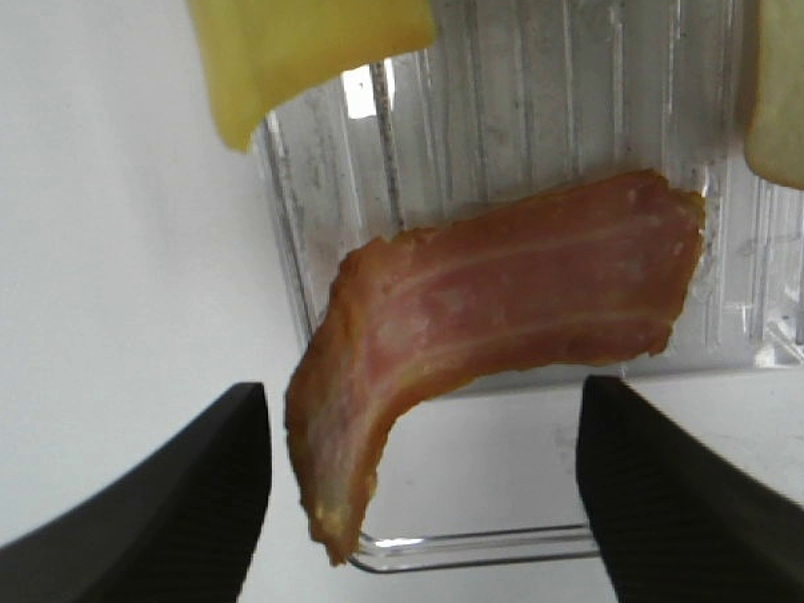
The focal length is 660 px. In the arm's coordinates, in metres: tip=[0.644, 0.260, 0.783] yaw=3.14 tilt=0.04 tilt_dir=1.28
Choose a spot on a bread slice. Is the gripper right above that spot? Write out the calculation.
Bread slice: at (799, 136)
Going straight down, the gripper lands at: (420, 322)
Error right in the image ≈ 0.074 m
Error up in the image ≈ 0.048 m
Image right, in the arm's axes = (cos(yaw), sin(yaw)) = (cos(3.14), sin(3.14)) = (-1.000, 0.002)
Image up, in the arm's axes = (-sin(yaw), cos(yaw)) = (-0.002, -1.000)
Move = error right × image right + error up × image up = 0.074 × (-1.000, 0.002) + 0.048 × (-0.002, -1.000) = (-0.074, -0.048) m
Goal = tip + move = (0.644, 0.260) + (-0.074, -0.048) = (0.570, 0.212) m
Length of the move = √((-0.074)² + (-0.048)²) = 0.088 m
Lined up (within 0.02 m)? 0.088 ≥ 0.02, so no
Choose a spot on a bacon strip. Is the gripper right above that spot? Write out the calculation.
Bacon strip: at (574, 275)
Going straight down, the gripper lands at: (420, 322)
Error right in the image ≈ 0.036 m
Error up in the image ≈ 0.011 m
Image right, in the arm's axes = (cos(yaw), sin(yaw)) = (cos(3.14), sin(3.14)) = (-1.000, 0.002)
Image up, in the arm's axes = (-sin(yaw), cos(yaw)) = (-0.002, -1.000)
Move = error right × image right + error up × image up = 0.036 × (-1.000, 0.002) + 0.011 × (-0.002, -1.000) = (-0.036, -0.011) m
Goal = tip + move = (0.644, 0.260) + (-0.036, -0.011) = (0.608, 0.249) m
Length of the move = √((-0.036)² + (-0.011)²) = 0.038 m
Lined up (within 0.02 m)? 0.038 ≥ 0.02, so no
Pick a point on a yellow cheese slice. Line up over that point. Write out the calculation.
Yellow cheese slice: at (280, 26)
Going straight down, the gripper lands at: (420, 322)
Error right in the image ≈ -0.024 m
Error up in the image ≈ 0.068 m
Image right, in the arm's axes = (cos(yaw), sin(yaw)) = (cos(3.14), sin(3.14)) = (-1.000, 0.002)
Image up, in the arm's axes = (-sin(yaw), cos(yaw)) = (-0.002, -1.000)
Move = error right × image right + error up × image up = -0.024 × (-1.000, 0.002) + 0.068 × (-0.002, -1.000) = (0.024, -0.068) m
Goal = tip + move = (0.644, 0.260) + (0.024, -0.068) = (0.668, 0.192) m
Length of the move = √(0.024² + (-0.068)²) = 0.072 m
Lined up before moving (within 0.02 m)? 0.072 ≥ 0.02, so no
